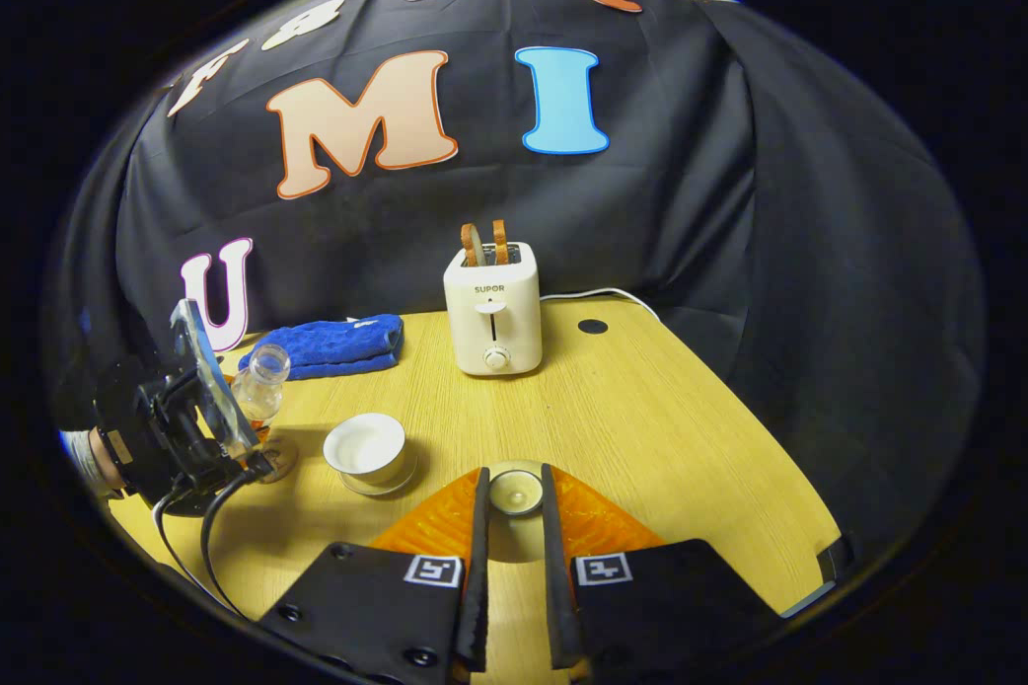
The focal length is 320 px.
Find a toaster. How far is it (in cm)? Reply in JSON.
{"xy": [491, 291], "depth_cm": 38.1}
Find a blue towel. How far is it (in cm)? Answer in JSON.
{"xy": [333, 347], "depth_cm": 49.9}
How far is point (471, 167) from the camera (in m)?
0.516
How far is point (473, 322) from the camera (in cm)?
40.3
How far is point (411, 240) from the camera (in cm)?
59.3
